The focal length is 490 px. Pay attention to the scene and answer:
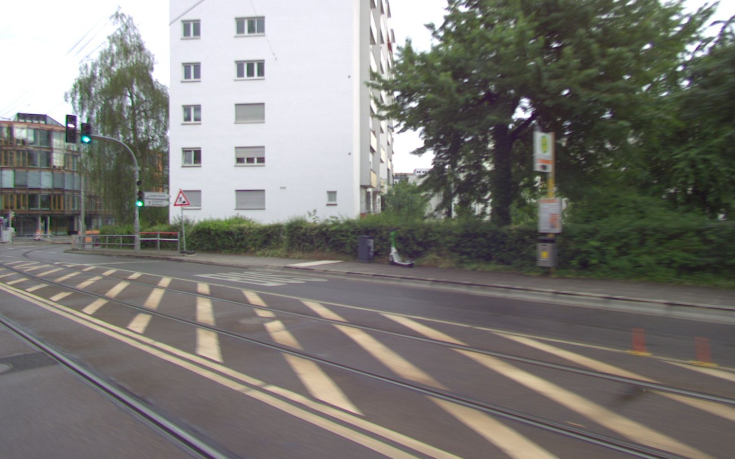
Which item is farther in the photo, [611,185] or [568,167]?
[611,185]

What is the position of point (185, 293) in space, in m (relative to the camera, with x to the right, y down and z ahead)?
(-4.14, 1.41, 11.04)

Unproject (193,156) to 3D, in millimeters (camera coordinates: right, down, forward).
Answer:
(-11613, -4725, 32214)

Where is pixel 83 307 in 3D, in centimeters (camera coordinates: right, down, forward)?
(-532, 141, 911)

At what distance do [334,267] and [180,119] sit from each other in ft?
69.4

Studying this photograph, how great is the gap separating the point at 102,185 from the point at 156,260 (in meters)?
17.6

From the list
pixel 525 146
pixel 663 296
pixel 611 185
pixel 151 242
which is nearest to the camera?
pixel 663 296

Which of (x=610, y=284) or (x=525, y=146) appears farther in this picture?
(x=525, y=146)

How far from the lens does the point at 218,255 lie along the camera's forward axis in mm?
23087

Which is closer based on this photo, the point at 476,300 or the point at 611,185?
the point at 476,300

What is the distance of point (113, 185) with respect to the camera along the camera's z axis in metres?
35.8

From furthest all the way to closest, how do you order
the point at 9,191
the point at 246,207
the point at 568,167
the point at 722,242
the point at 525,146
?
the point at 9,191, the point at 246,207, the point at 525,146, the point at 568,167, the point at 722,242

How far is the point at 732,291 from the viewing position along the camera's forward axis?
950 cm

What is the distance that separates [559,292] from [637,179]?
11.1m

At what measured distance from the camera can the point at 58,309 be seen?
28.7 feet

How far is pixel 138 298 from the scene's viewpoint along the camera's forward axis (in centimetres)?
1024

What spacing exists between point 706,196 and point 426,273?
13.2m

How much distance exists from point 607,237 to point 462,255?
4108 mm

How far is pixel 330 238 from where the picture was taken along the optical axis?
727 inches

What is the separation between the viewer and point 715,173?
16.4m

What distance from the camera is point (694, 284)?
10235 mm

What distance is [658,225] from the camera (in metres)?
10.9

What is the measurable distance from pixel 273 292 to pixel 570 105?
8812 mm
